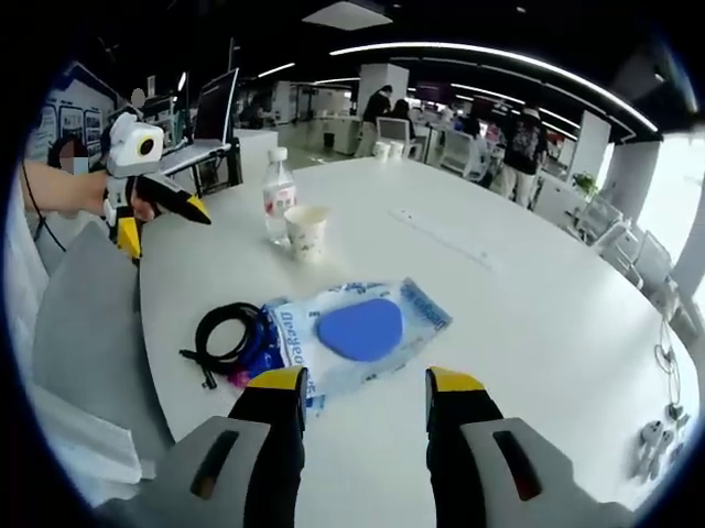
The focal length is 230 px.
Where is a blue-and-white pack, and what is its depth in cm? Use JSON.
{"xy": [334, 374], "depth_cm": 22.6}
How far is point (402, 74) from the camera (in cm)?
379.0
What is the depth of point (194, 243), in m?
0.399
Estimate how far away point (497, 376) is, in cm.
24.4
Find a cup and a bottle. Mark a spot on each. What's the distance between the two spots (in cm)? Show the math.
Cup: at (306, 220), depth ≈ 35.1 cm
Bottle: at (280, 187), depth ≈ 34.7 cm
Offset across the image ≈ 7.4 cm
Depth offset = 35.1 - 34.7 = 0.4 cm
Straight-line distance = sqrt(offset across the image^2 + depth offset^2) = sqrt(7.4^2 + 0.4^2) = 7.4 cm
